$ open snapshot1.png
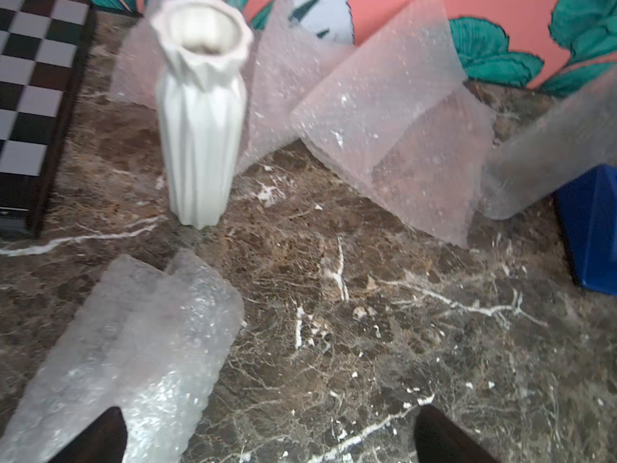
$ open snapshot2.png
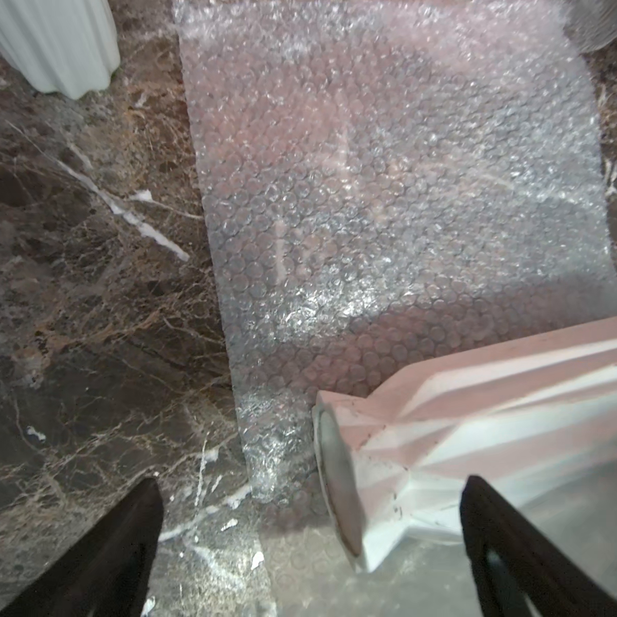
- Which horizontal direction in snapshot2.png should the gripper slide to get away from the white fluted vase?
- Right.
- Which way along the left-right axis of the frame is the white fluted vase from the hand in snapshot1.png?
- Left.
